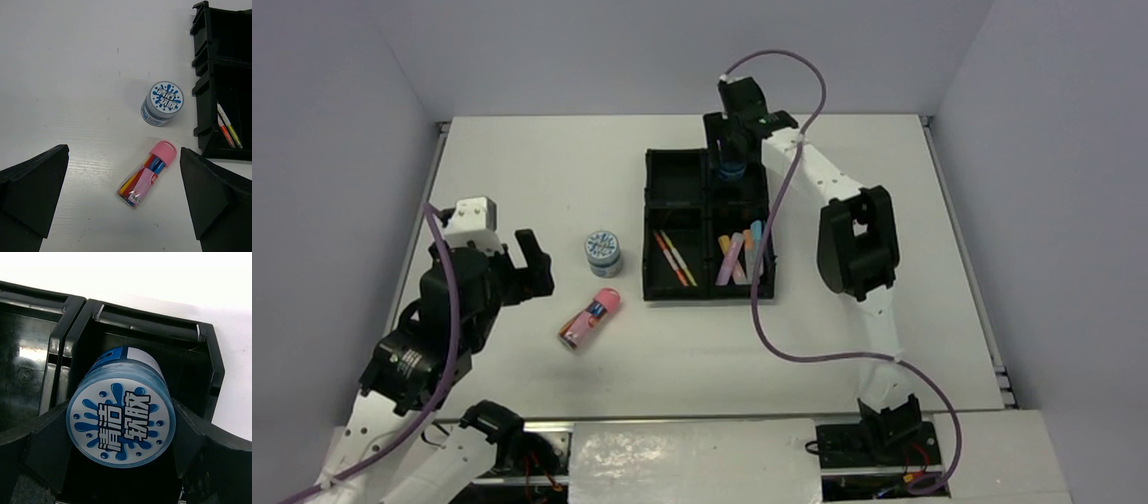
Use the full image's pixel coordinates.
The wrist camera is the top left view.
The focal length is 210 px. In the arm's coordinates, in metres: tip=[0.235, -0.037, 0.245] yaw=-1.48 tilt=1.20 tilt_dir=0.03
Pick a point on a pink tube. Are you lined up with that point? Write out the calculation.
Pink tube: at (147, 175)
Going straight down, the gripper lands at: (107, 176)
Gap right in the picture: about 0.063 m
Gap up in the picture: about -0.001 m
Picture right, in the arm's axes = (cos(yaw), sin(yaw)) = (cos(-1.48), sin(-1.48)) = (0.091, -0.996)
Picture up, in the arm's axes = (-sin(yaw), cos(yaw)) = (0.996, 0.091)
Move = gap right * picture right + gap up * picture up = 0.063 * (0.091, -0.996) + (-0.001) * (0.996, 0.091) = (0.005, -0.063) m
Goal = tip + move = (0.235, -0.037) + (0.005, -0.063) = (0.240, -0.100) m
Distance to move = sqrt(0.005^2 + (-0.063)^2) = 0.063 m
Lined up (within 0.02 m)? 0.063 >= 0.02, so no
